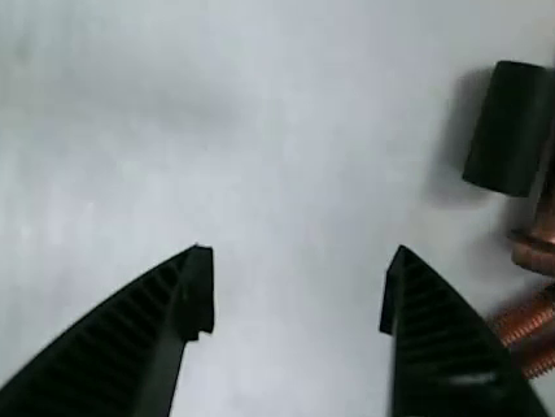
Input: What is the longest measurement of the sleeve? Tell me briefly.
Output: around 35 millimetres
